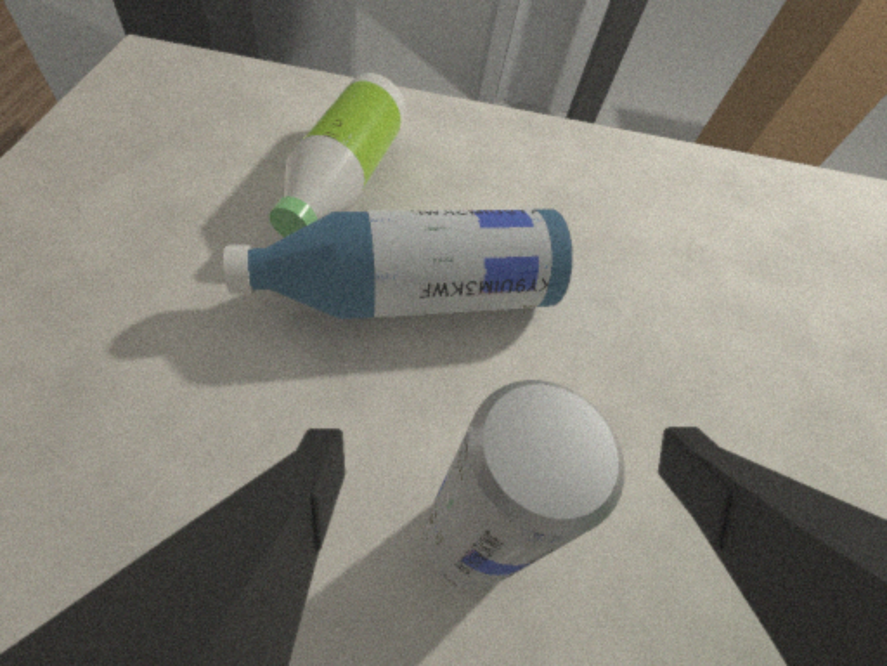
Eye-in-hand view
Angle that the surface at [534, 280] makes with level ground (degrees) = 66
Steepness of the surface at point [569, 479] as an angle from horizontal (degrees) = 0
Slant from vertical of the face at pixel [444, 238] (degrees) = 73
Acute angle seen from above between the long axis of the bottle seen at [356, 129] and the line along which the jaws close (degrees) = 73
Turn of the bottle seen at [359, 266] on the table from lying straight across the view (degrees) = 11
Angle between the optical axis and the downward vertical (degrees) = 36
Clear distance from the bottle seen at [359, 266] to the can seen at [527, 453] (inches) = 4.3
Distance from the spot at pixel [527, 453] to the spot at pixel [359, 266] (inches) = 6.7
